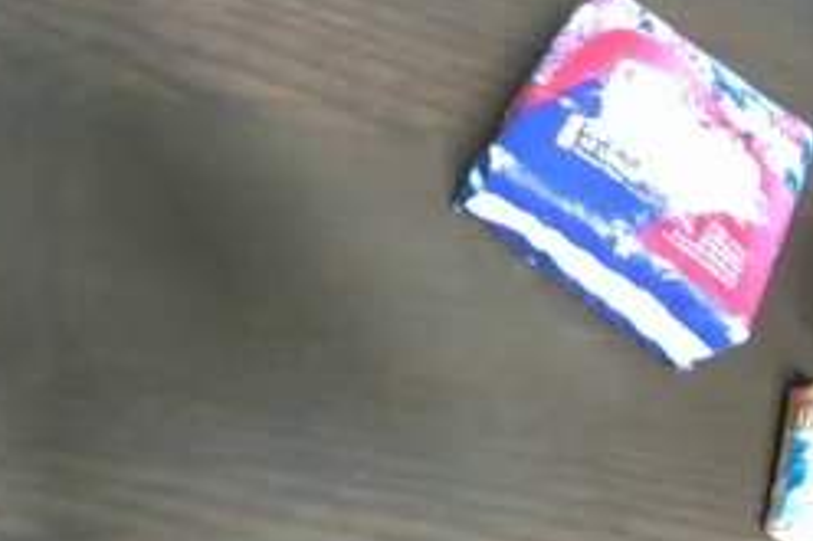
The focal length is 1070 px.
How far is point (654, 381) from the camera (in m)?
0.483
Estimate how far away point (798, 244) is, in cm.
54.3
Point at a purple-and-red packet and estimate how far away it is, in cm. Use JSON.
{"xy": [634, 181], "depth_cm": 46.1}
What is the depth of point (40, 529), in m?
0.371
